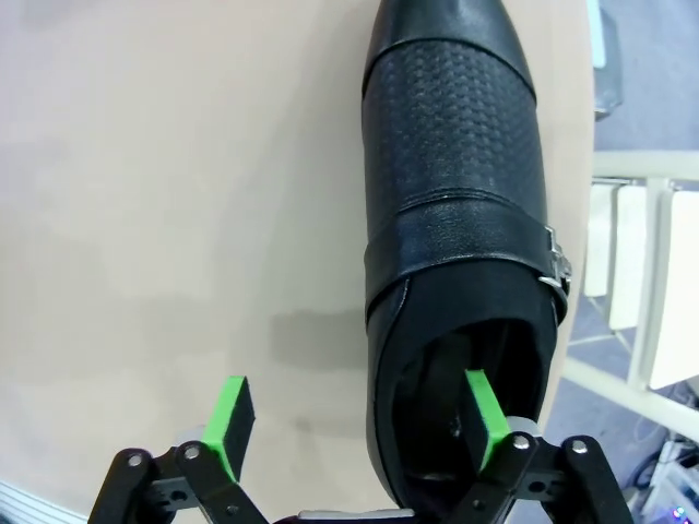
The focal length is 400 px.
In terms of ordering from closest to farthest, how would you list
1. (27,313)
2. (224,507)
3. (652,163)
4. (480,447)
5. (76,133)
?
(224,507) < (480,447) < (76,133) < (27,313) < (652,163)

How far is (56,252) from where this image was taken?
202 millimetres

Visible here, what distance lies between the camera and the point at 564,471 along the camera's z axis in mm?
84

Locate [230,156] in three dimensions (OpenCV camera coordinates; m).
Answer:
(-0.060, -0.059, 0.192)

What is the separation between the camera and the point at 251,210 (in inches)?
7.81

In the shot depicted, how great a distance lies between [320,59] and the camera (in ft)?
0.593

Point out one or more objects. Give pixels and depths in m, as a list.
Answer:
- buckled black shoe (453, 197): 0.119 m

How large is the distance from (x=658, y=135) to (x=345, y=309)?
140.8 centimetres

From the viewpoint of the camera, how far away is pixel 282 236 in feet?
0.662

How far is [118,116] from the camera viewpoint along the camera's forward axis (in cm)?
18.5

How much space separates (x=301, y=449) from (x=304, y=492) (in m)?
0.041

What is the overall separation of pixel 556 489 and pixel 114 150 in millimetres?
249

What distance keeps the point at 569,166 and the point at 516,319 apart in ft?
0.442

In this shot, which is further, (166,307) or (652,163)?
(652,163)

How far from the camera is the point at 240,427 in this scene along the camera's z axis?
118 millimetres

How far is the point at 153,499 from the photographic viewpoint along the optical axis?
0.086 metres

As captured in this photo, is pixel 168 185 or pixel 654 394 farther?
pixel 654 394

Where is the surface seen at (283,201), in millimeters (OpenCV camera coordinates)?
(-33, -35, 198)
